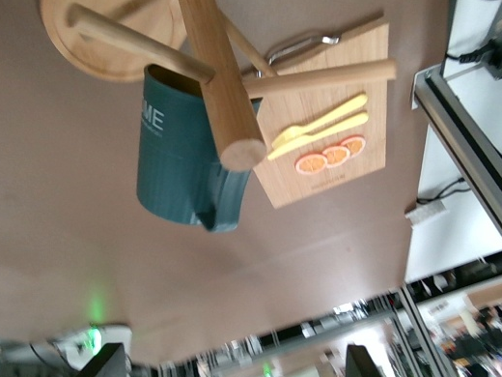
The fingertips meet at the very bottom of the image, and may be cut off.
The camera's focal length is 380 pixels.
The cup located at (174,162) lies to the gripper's left.
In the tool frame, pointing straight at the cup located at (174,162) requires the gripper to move up.
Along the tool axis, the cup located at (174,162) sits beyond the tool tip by 8 cm.
